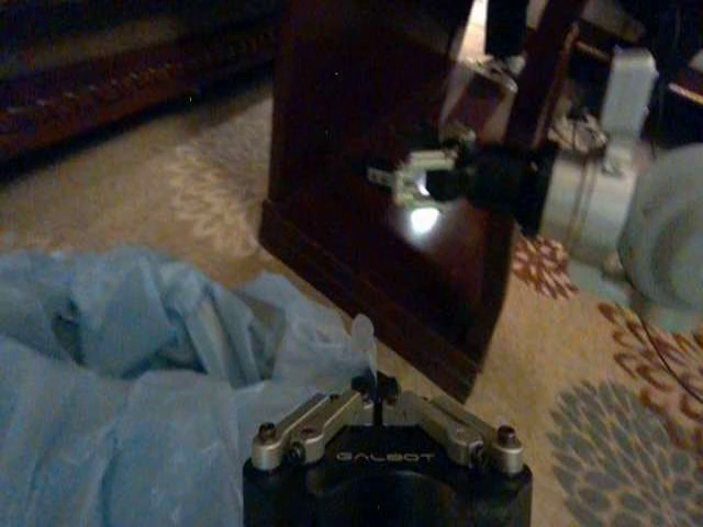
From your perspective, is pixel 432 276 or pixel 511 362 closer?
pixel 432 276

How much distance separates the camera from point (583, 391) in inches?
26.02

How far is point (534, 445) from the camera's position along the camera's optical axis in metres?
0.57

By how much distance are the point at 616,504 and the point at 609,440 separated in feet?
0.30

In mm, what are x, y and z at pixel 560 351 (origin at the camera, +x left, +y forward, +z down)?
(-410, 712, 128)

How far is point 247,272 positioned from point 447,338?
14.03 inches

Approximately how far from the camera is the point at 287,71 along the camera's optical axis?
546 mm

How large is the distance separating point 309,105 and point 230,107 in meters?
0.46

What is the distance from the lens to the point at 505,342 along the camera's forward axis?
2.279 ft

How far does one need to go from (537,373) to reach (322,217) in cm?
45.7

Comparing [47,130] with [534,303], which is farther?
[534,303]

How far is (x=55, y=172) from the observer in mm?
680

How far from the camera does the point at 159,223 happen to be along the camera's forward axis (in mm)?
663

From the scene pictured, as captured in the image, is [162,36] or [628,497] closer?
[628,497]

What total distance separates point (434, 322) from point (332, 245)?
201mm

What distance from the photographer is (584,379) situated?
68.2 centimetres

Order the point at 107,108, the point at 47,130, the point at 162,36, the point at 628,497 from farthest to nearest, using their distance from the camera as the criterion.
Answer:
the point at 162,36 > the point at 107,108 > the point at 47,130 > the point at 628,497

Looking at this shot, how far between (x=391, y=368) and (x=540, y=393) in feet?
0.92

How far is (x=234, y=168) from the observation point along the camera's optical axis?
812 millimetres

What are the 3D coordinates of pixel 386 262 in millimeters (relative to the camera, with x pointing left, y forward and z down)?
(-51, 618, -5)

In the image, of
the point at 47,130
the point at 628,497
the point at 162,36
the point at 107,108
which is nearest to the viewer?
the point at 628,497

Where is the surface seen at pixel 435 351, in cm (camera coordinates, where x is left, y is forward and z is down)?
(-12.8, 57.8, 10.3)

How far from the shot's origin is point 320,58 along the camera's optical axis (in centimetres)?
59.3
